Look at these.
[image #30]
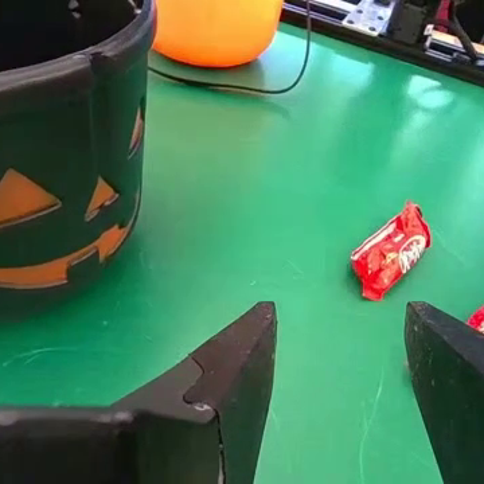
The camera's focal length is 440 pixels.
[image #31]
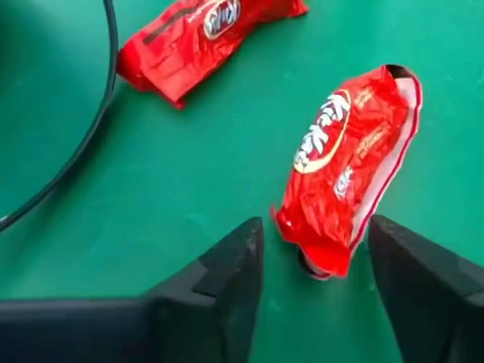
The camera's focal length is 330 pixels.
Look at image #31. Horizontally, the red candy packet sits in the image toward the right.
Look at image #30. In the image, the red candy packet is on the right.
